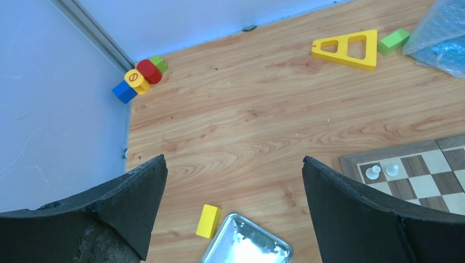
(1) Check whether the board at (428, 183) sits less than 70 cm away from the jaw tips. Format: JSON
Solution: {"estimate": true}
